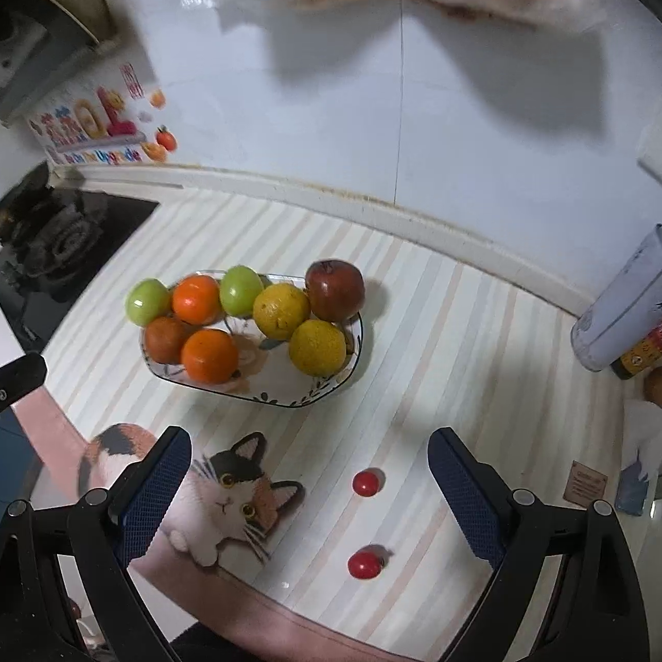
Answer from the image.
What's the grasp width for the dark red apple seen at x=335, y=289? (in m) 0.059 m
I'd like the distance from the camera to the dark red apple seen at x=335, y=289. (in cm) 30.4 cm
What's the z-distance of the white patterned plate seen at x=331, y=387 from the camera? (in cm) 32.0 cm
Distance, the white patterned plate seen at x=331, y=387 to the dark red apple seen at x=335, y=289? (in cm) 9.8 cm
